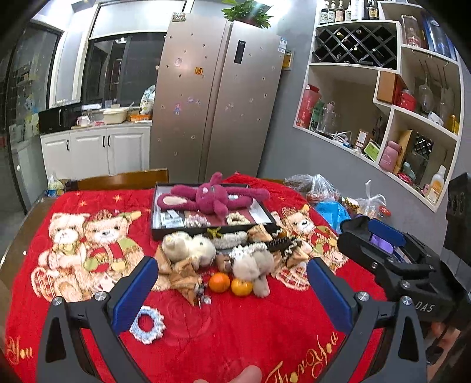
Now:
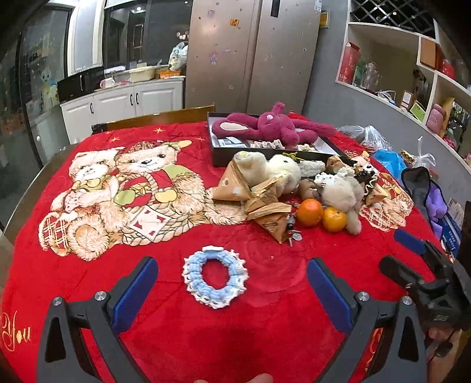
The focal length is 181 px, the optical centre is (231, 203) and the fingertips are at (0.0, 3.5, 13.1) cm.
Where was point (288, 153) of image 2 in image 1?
[212, 229]
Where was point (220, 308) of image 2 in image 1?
[147, 344]
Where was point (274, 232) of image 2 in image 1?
[187, 298]
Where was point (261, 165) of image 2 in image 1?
[182, 247]
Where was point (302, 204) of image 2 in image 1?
[211, 277]
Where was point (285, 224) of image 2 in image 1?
[194, 294]
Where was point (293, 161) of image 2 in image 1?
[209, 241]
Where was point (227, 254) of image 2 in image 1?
[153, 312]
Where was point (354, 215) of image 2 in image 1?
[261, 283]
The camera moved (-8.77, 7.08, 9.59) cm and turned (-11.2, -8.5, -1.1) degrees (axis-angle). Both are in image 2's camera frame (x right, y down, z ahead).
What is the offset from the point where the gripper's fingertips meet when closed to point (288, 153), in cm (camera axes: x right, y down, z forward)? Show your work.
Match in image 1: (212, 229)
Lens distortion: too large to triangulate
Estimated depth ≈ 31.8 cm
Right of the camera ≈ 10.7 cm
Down from the camera ≈ -9.3 cm
Offset = (right, down, depth) − fingertips = (10.7, -9.3, 31.8) − (0.0, 3.5, 13.1) = (10.7, -12.8, 18.7) cm
Between the fingers? no
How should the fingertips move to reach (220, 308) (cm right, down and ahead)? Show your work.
Match in image 1: (147, 344)
Lens distortion: too large to triangulate
Estimated depth ≈ 15.3 cm
Right of the camera ≈ -1.1 cm
Down from the camera ≈ 10.1 cm
Offset = (right, down, depth) − fingertips = (-1.1, 10.1, 15.3) − (0.0, 3.5, 13.1) = (-1.1, 6.6, 2.2) cm
Between the fingers? no
